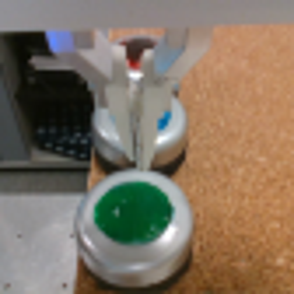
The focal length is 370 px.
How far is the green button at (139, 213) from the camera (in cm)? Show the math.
True size ≈ 4.1 cm
Edge pixels: (96, 213), (169, 213)
Size in the image = 169 − 96 = 73 px
Distance = focal length × true size / size in the image = 370 × 4.1 / 73 = 20.8 cm
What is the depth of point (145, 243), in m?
0.198
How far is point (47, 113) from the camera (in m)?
2.005
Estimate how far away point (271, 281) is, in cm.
22.2
